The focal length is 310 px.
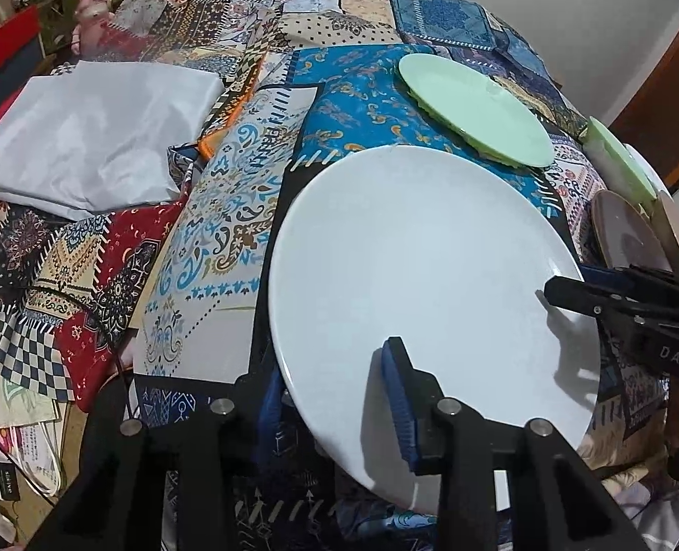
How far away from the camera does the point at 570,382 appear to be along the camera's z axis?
0.13 m

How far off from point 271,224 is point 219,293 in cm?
4.6

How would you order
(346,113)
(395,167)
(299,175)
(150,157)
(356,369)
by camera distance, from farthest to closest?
(150,157) → (346,113) → (299,175) → (395,167) → (356,369)

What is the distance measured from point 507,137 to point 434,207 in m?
0.18

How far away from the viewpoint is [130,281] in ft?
0.73

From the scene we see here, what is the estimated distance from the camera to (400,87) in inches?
9.56

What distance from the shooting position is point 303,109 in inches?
9.48

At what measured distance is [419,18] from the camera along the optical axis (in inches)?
22.04

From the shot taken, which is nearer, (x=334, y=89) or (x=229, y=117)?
(x=334, y=89)

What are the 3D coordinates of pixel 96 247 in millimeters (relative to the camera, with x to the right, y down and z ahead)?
(-245, -26, 245)

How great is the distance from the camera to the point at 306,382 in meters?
0.10

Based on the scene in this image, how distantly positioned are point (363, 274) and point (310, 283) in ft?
0.09

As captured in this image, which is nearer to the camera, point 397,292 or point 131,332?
point 397,292

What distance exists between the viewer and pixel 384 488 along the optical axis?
0.09 metres

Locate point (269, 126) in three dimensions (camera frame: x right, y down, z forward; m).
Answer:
(-0.060, -0.127, 0.242)

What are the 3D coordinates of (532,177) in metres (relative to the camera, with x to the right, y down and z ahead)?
(0.176, -0.088, 0.237)

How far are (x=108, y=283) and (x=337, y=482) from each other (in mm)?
254

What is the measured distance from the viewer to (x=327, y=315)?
117mm

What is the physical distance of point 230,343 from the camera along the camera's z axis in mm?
136

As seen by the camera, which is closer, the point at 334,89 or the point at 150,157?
the point at 334,89

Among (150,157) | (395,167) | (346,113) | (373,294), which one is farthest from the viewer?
(150,157)

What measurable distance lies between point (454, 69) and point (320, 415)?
0.38 meters

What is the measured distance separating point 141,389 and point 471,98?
39.5 centimetres
